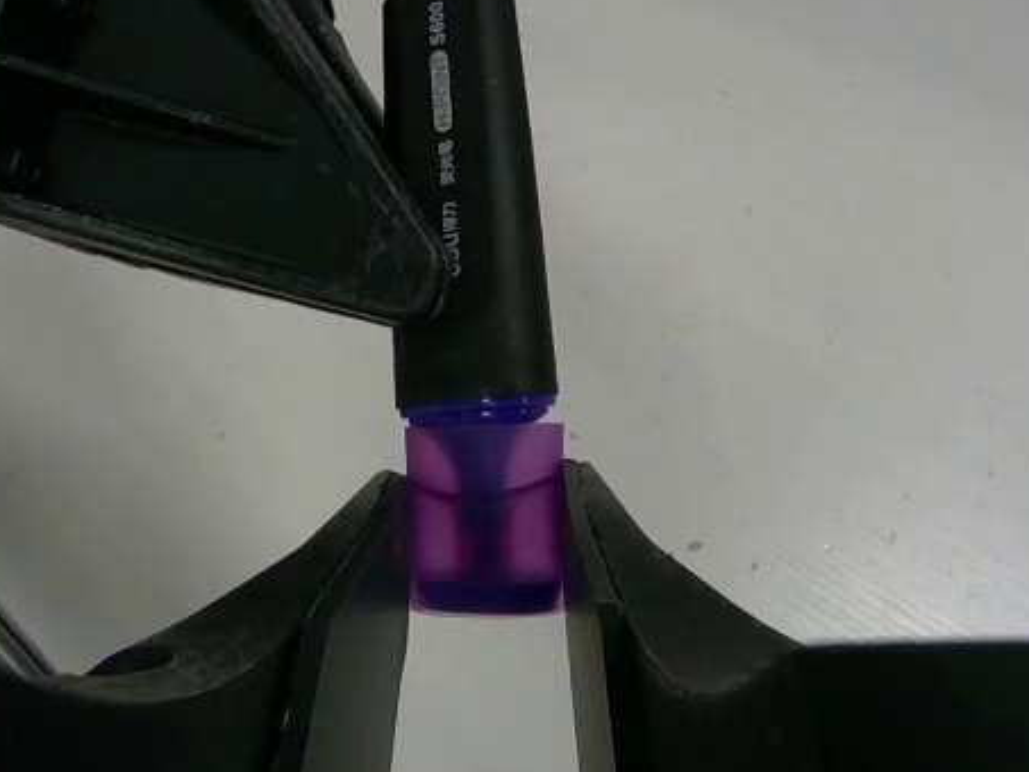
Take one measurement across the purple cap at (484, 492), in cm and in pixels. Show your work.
True size ≈ 2.9 cm
Endpoints: (484, 423), (484, 614)
Size in the image = 614 - 423 = 191 px
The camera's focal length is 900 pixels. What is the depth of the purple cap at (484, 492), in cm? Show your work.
Depth = focal length * true size / size in the image = 900 * 2.9 / 191 = 13.7 cm
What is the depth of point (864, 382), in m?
0.39
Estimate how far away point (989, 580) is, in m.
0.35
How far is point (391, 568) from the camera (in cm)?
11.7
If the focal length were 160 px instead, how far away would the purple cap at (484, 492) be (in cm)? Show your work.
Depth = focal length * true size / size in the image = 160 * 2.9 / 191 = 2.4 cm
